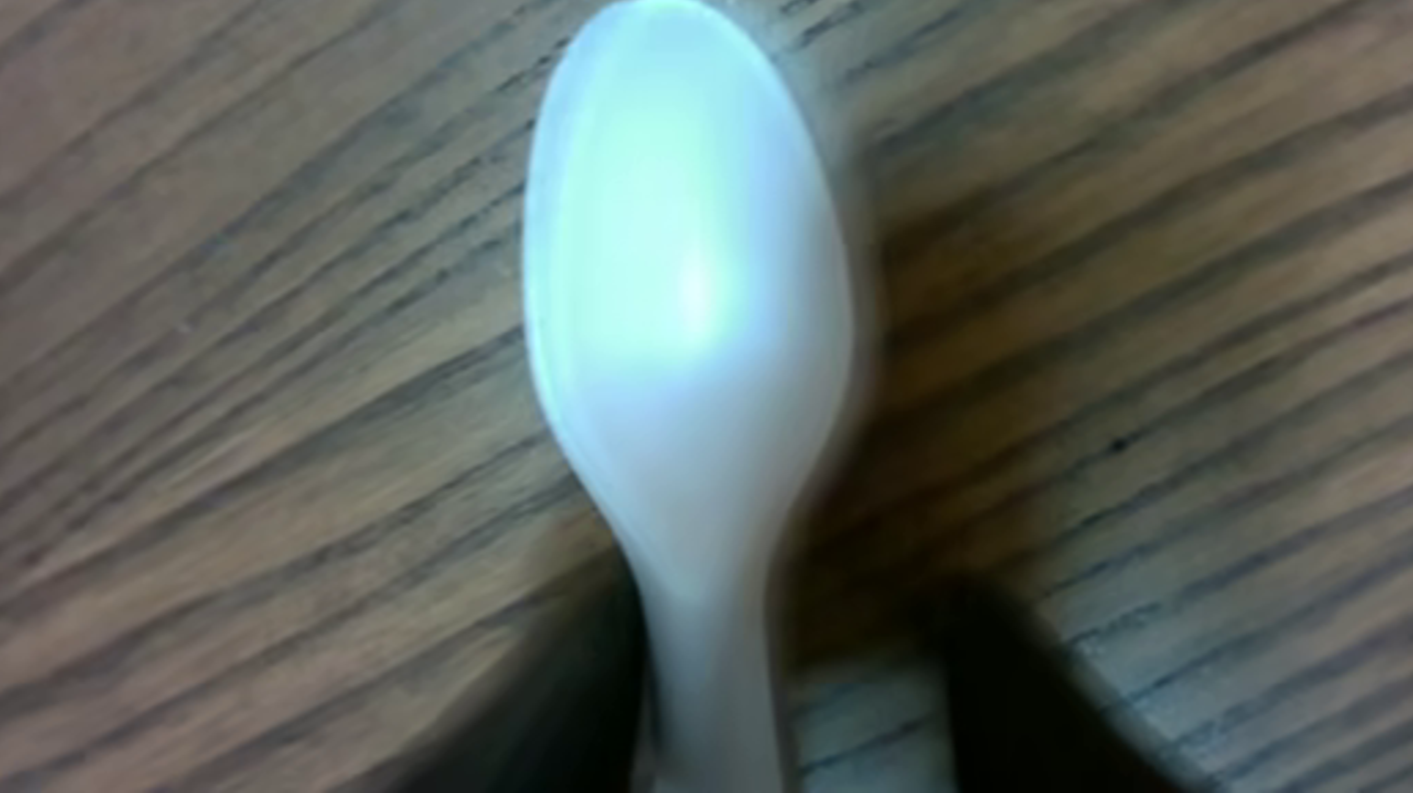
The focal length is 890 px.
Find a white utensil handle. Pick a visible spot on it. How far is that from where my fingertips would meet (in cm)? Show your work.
Where the fingertips would meet: at (777, 622), depth ≈ 9.5 cm
White utensil handle: at (706, 629), depth ≈ 9.0 cm
Ahead = object depth − fingertip depth = 9.0 − 9.5 = -0.5 cm
Right of the fingertips ≈ -0.7 cm
Down from the fingertips ≈ -0.1 cm
Distance = √(ahead² + right² + down²) = √((-0.5)² + (-0.7)² + (-0.1)²) = 0.9 cm
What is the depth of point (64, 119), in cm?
9.9
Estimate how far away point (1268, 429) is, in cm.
9.4
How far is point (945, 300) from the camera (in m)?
0.095
